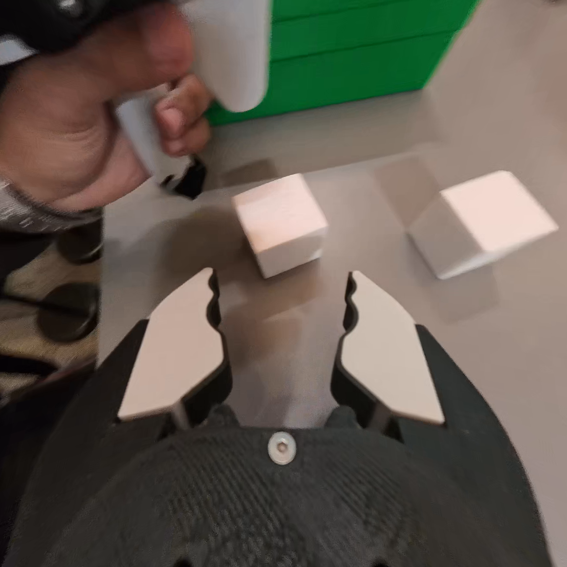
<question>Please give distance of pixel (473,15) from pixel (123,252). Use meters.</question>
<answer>Just about 0.494 meters.</answer>
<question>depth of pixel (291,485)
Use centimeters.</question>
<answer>Depth: 4.5 centimeters.</answer>
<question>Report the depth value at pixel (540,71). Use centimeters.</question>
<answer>26.1 centimeters or so.</answer>
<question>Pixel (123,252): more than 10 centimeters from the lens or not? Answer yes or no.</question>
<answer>Yes</answer>
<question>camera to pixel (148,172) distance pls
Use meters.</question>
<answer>I'd say 0.164 meters.</answer>
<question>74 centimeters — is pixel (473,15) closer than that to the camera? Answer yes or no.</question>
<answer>Yes</answer>
